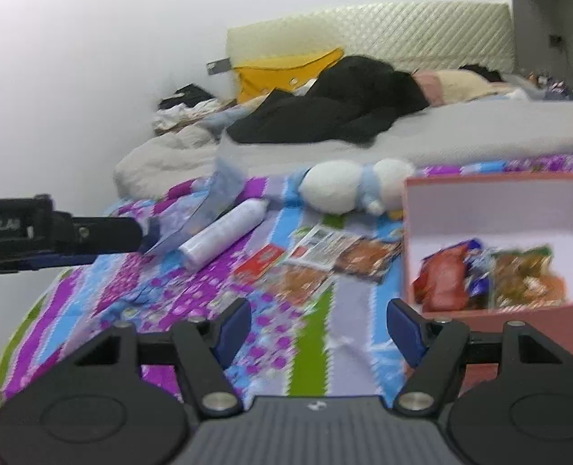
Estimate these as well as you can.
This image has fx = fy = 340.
### what depth is the spot at pixel column 498, row 273 at
Approximately 34.9 cm

### what depth is the spot at pixel column 512, row 20 at
Approximately 140.6 cm

### what depth is the spot at pixel column 316, row 253 at
Approximately 57.9 cm

### what depth is the spot at pixel column 370, row 258 at
Approximately 52.7 cm

### what depth is the spot at pixel column 483, row 28 at
Approximately 147.7 cm

### what depth is the spot at pixel column 390, row 224 at
Approximately 60.6 cm

